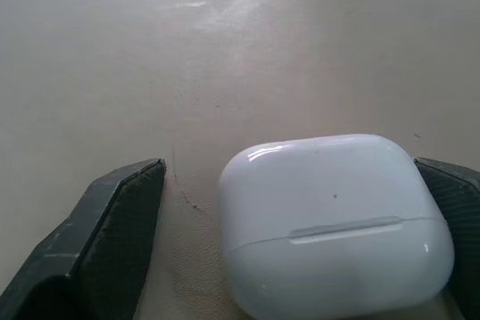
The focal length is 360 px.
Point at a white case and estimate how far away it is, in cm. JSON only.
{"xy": [333, 223], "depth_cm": 7.6}
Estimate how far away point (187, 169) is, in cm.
10.6
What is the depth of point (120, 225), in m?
0.069
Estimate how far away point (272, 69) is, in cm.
13.4
